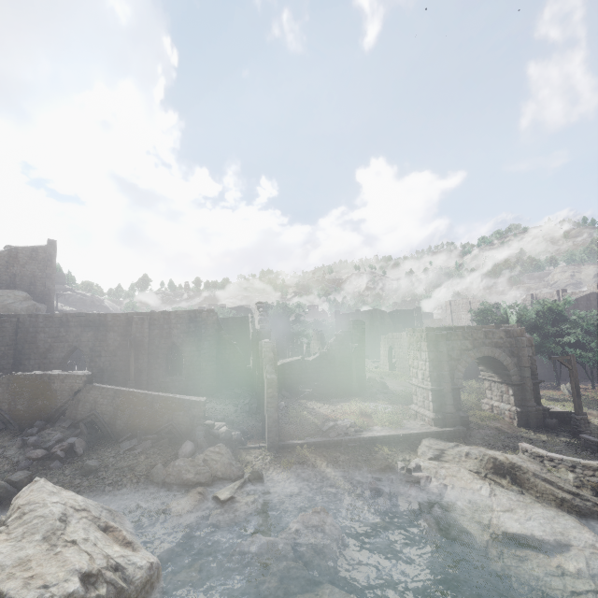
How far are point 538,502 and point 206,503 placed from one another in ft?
43.7

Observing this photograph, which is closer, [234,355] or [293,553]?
[293,553]

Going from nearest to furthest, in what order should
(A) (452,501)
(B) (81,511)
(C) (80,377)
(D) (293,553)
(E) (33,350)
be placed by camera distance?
(B) (81,511) < (D) (293,553) < (A) (452,501) < (C) (80,377) < (E) (33,350)

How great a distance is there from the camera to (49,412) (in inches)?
616

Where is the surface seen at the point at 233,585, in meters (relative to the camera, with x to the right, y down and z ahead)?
(-2.09, 9.11, 9.51)

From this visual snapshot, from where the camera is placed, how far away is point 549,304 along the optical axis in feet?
108

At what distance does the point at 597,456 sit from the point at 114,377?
31.4 m

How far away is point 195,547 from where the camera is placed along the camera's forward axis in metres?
10.6

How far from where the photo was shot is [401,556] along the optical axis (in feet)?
34.9

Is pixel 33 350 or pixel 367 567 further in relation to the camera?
pixel 33 350

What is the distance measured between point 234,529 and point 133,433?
26.3ft

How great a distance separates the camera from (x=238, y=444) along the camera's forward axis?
53.2ft

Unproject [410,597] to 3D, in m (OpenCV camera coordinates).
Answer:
(3.43, 9.17, 9.18)

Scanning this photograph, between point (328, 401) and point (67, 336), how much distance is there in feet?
71.8

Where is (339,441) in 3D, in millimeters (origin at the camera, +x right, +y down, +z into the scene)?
(2249, 7886, 16547)

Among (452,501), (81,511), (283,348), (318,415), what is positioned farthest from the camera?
(283,348)

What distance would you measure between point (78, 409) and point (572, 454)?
981 inches

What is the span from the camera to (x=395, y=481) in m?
13.8

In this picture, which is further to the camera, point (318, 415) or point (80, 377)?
point (318, 415)

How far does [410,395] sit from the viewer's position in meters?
26.1

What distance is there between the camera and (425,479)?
13.7 metres

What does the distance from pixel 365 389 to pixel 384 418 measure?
32.1 feet

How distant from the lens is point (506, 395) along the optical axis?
1989 cm
